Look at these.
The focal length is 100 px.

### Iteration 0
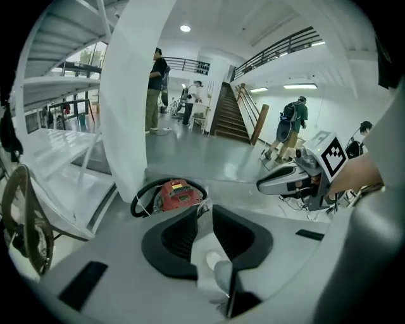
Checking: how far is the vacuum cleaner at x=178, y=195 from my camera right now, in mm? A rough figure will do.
547 millimetres
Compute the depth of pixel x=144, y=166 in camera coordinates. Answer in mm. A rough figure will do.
843 millimetres
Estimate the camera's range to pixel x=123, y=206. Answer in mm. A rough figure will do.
701 millimetres
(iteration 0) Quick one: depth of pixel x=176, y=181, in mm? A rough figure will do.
669 millimetres

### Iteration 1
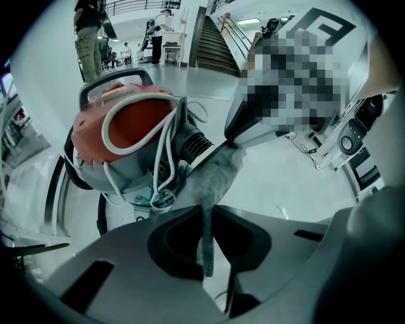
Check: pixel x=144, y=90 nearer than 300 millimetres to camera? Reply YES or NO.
YES
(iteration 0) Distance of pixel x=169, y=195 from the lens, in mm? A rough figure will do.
532 millimetres
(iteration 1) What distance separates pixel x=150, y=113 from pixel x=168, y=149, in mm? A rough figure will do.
55 millimetres
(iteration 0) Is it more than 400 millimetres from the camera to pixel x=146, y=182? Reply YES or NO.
YES
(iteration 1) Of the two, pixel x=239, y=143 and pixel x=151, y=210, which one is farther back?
pixel x=151, y=210
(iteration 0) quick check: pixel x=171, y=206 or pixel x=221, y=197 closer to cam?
pixel x=171, y=206
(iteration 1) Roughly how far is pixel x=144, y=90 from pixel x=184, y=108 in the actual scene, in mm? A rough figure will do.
88 millimetres
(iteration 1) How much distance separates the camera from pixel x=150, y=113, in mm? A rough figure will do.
112 millimetres
